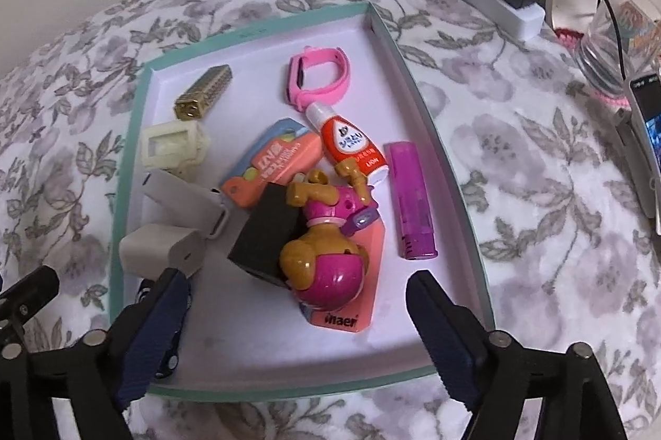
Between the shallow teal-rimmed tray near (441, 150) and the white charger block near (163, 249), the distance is 0.177 meters.
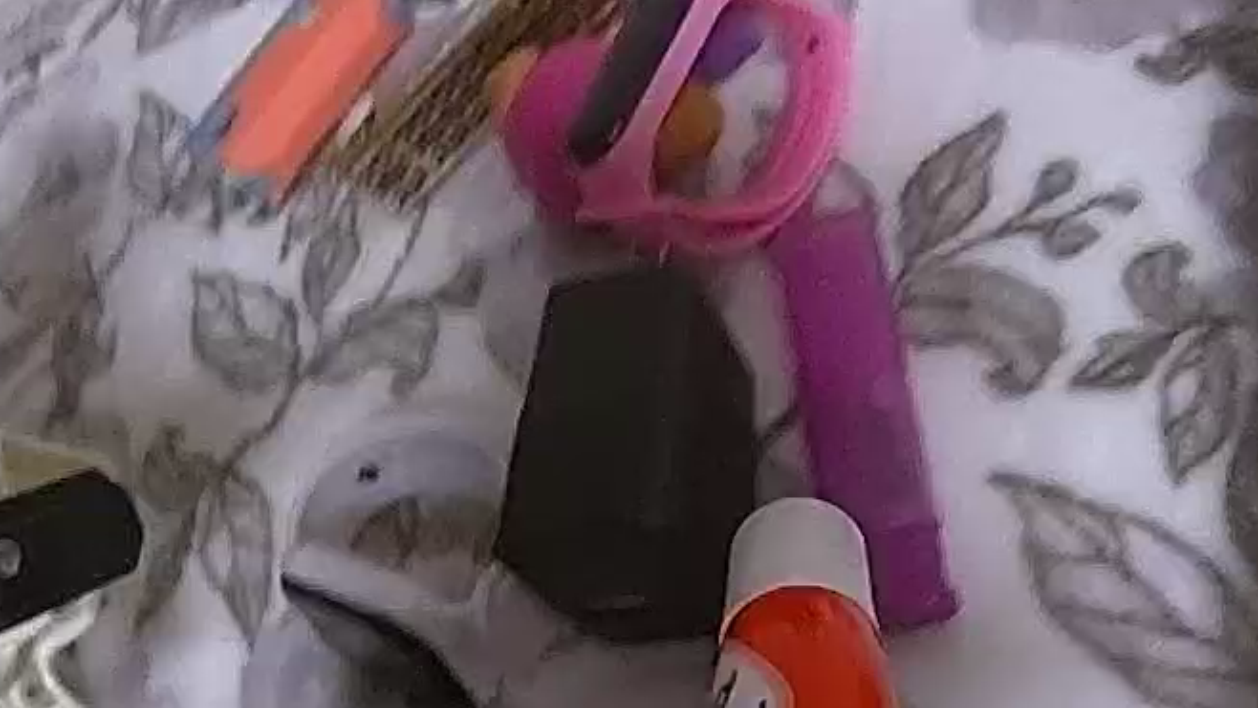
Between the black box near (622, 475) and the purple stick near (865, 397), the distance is 0.050 meters.
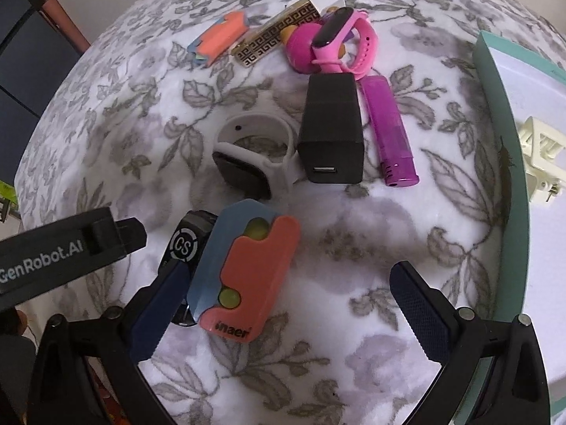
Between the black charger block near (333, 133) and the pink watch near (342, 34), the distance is 0.075 meters.
